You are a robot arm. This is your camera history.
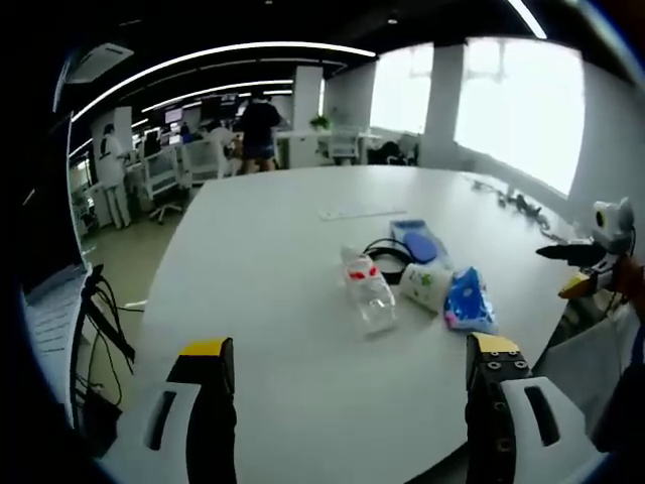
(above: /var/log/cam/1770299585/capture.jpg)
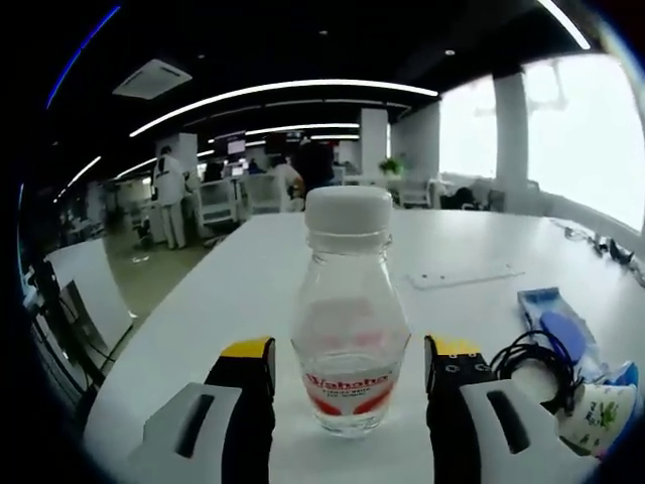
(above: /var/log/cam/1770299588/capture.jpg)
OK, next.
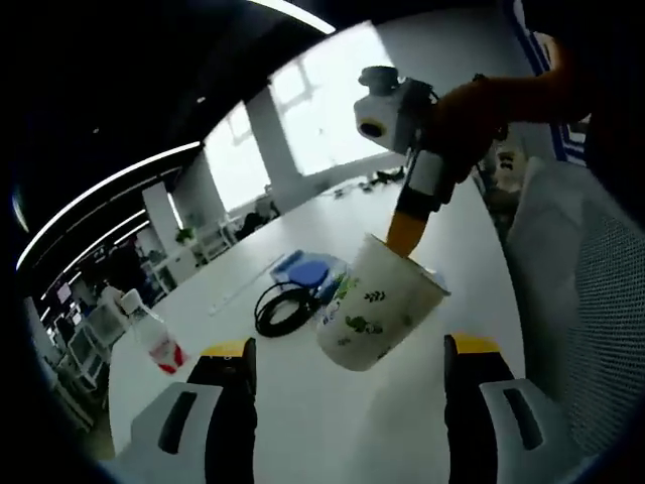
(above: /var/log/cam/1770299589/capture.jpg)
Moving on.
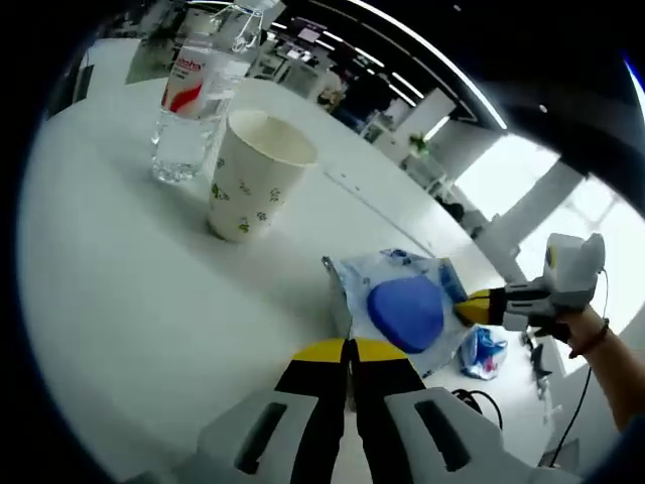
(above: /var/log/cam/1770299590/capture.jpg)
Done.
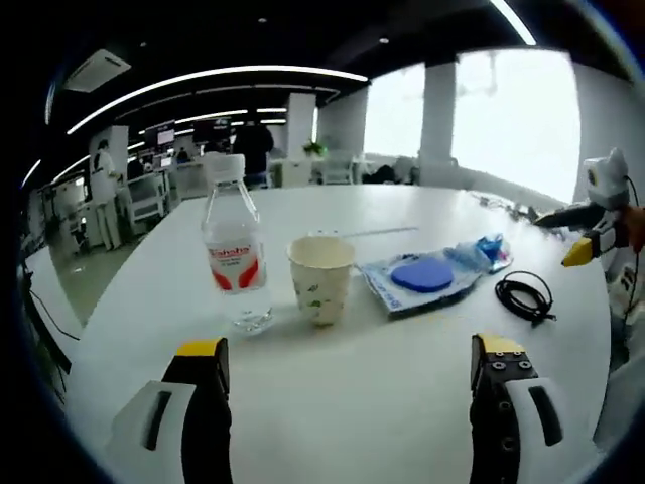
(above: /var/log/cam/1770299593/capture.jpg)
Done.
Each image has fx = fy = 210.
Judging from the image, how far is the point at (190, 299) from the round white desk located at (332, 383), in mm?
218 millimetres

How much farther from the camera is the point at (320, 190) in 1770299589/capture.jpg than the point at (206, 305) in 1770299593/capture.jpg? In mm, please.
2627 millimetres

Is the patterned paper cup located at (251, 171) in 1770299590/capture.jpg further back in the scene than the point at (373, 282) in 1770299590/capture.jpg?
no

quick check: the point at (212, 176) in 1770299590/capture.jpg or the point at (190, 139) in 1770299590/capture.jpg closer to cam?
the point at (190, 139) in 1770299590/capture.jpg

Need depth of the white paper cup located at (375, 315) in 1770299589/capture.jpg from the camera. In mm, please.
120 millimetres

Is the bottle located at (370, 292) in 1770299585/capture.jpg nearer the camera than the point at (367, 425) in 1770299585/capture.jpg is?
no

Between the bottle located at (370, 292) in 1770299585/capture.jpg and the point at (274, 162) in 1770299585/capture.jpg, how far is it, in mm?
2882 millimetres

